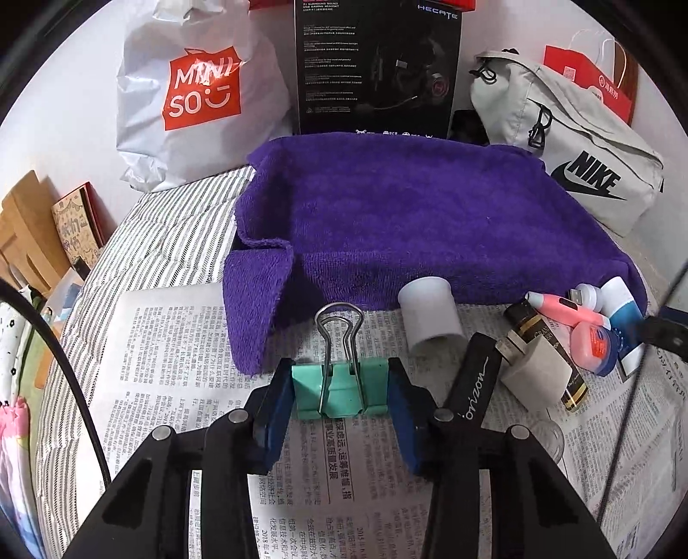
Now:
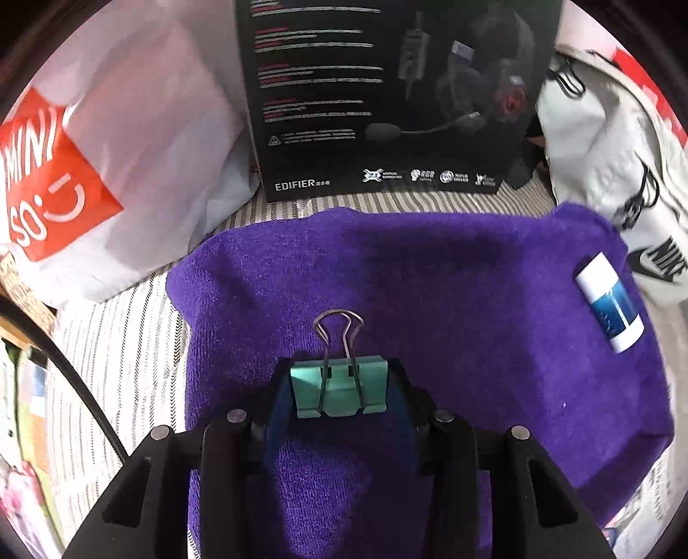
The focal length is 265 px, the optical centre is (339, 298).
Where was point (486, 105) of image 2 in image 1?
[422, 91]
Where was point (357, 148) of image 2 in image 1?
[352, 116]
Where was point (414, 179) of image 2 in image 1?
[385, 136]
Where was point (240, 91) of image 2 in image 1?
[294, 84]
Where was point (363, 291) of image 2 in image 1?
[351, 164]
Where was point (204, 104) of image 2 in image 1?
[280, 84]
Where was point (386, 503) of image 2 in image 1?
[361, 225]
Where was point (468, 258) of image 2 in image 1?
[410, 156]
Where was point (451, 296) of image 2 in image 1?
[400, 169]
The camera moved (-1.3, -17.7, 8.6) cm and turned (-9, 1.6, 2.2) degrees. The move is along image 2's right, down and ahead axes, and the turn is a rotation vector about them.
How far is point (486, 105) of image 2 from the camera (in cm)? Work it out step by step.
In image 1: (422, 91)
Lens distortion: too large to triangulate
Depth ≈ 12.7 cm
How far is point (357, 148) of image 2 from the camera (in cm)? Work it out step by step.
In image 1: (352, 116)
Lens distortion: too large to triangulate
Depth ≈ 15.9 cm
